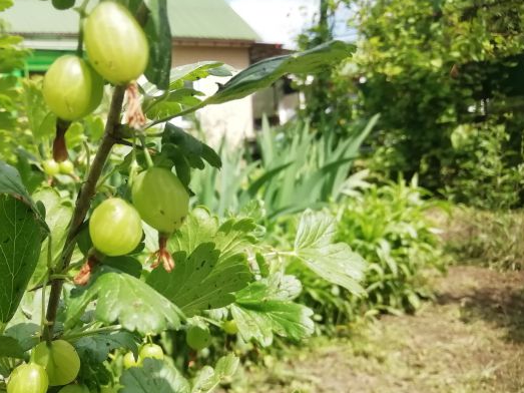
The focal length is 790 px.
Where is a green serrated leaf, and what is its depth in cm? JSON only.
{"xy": [282, 68], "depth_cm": 20.7}
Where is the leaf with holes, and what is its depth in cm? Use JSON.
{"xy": [130, 304], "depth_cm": 20.1}
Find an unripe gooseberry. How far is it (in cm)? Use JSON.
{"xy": [115, 43], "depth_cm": 19.4}
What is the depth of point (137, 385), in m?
0.250
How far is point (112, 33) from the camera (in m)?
0.194
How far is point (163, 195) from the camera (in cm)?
20.4
